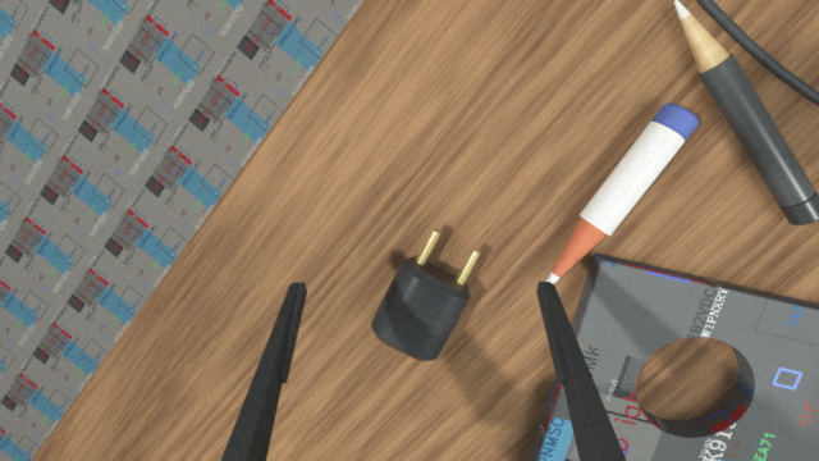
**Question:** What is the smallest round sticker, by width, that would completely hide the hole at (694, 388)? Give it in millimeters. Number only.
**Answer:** 48

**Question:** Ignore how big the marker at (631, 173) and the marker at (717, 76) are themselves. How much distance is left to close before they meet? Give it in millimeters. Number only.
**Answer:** 10

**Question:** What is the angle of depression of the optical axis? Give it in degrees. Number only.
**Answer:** 76

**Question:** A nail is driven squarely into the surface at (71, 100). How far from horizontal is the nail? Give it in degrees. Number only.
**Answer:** 90

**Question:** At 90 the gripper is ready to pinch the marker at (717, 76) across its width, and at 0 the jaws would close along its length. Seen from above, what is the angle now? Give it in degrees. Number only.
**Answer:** 54

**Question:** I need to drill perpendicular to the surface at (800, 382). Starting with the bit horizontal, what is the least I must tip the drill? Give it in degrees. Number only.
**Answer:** 90

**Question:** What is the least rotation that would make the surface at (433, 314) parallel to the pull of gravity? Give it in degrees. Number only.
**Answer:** 89

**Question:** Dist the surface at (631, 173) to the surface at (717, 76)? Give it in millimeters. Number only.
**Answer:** 46

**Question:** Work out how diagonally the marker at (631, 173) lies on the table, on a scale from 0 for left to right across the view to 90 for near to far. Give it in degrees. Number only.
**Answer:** 57

